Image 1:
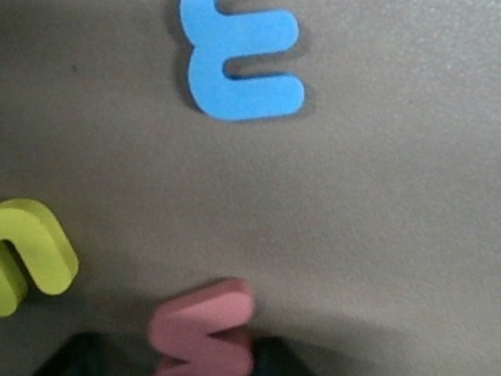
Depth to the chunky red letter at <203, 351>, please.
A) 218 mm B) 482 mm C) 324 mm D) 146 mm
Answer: D
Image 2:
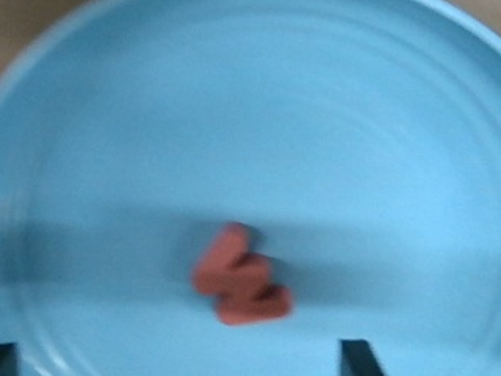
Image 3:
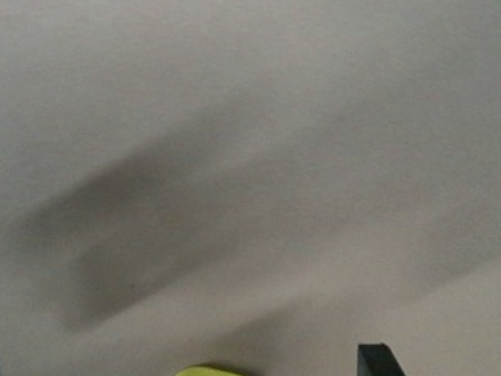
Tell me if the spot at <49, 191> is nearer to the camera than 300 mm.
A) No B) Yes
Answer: B
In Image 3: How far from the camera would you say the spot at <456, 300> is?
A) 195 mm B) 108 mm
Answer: A
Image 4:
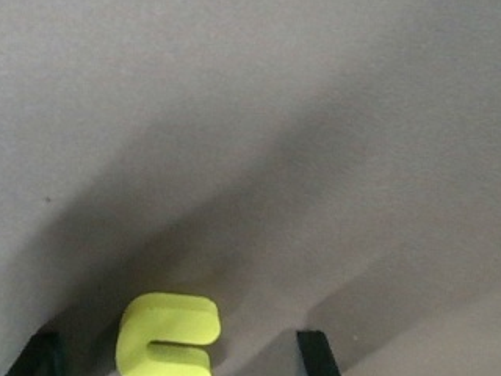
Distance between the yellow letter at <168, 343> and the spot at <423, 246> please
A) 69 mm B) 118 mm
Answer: A
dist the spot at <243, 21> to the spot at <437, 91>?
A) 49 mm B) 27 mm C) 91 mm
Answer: A
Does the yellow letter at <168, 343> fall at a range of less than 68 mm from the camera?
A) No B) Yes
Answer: A
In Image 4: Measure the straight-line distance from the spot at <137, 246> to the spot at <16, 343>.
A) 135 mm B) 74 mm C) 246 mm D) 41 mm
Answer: D
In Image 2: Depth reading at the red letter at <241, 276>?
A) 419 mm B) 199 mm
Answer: B
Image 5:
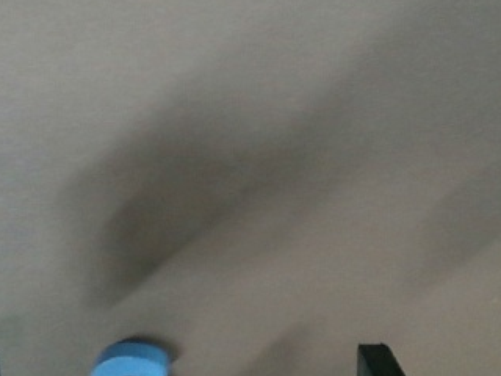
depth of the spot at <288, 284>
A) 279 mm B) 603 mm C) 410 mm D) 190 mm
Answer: D
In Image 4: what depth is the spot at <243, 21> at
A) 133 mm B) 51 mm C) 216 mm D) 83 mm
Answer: A
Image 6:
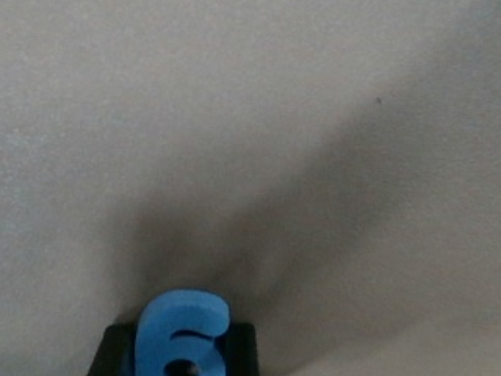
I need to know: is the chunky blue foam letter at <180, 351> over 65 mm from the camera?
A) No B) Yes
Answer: B
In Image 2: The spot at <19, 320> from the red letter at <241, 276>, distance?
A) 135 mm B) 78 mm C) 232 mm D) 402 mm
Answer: B
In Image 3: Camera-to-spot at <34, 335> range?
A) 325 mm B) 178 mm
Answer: B
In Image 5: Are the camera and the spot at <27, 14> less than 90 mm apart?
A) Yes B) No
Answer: B
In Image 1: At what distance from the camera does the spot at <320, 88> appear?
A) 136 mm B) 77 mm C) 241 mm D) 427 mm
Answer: A
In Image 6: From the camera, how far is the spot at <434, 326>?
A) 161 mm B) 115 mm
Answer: A
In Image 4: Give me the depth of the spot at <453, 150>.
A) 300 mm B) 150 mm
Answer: B
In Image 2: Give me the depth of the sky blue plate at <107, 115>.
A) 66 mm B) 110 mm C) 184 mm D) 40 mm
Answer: C
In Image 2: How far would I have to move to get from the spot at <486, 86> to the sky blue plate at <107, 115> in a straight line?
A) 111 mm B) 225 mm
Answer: A
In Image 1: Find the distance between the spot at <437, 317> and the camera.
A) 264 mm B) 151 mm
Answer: B
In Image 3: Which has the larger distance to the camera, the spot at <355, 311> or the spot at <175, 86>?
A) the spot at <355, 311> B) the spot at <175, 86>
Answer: A
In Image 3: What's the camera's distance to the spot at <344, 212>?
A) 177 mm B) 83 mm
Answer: A
